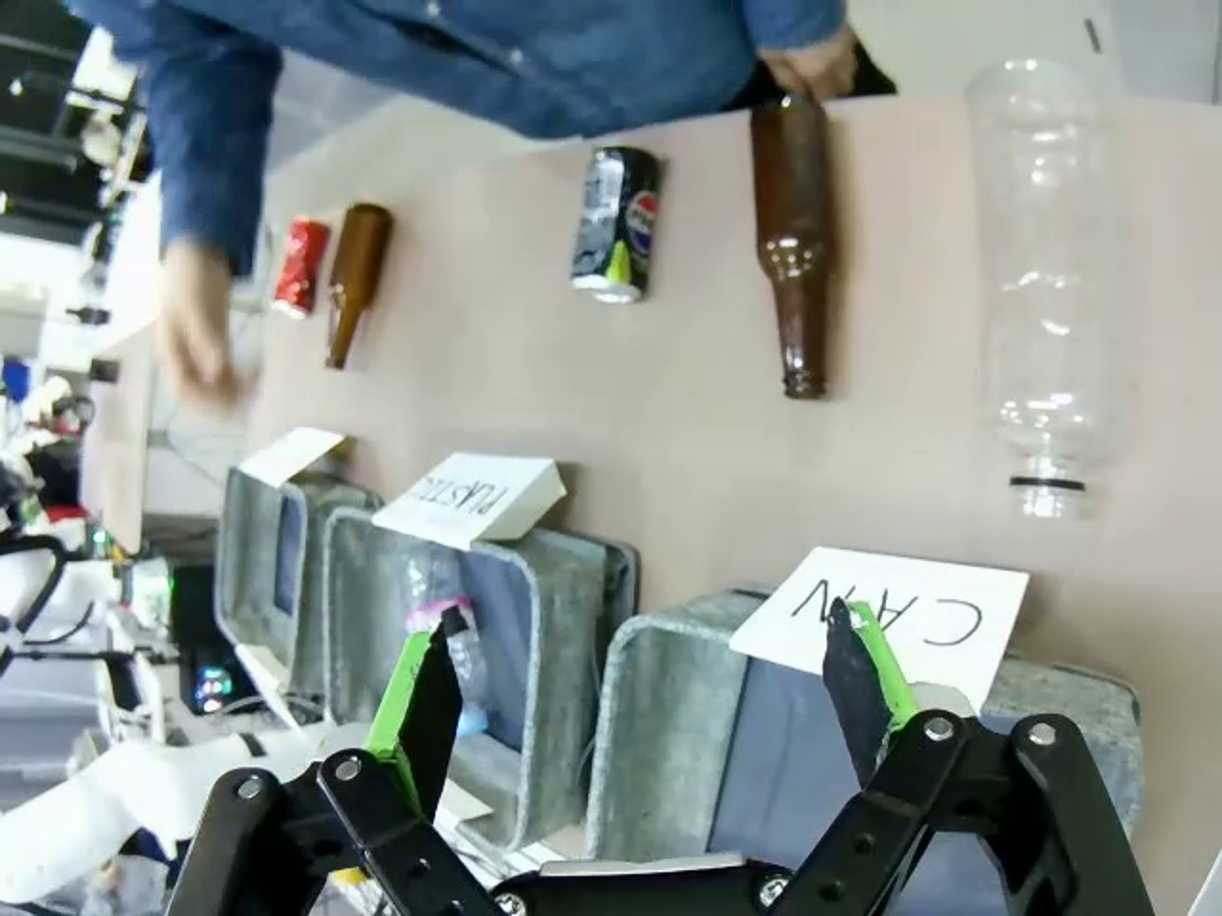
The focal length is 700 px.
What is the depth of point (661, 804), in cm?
40.3
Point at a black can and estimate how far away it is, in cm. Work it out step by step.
Pixel: (615, 224)
Endpoints: (580, 219), (654, 229)
Size in the image = √((654 − 580)² + (229 − 219)²) = 75 px
Real size ≈ 5.5 cm
Distance from the camera = focal length × real size / size in the image = 700 × 5.5 / 75 = 51.3 cm
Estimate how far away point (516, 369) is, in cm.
59.1
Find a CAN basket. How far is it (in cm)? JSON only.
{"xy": [659, 716], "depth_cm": 39.3}
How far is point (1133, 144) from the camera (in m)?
0.273
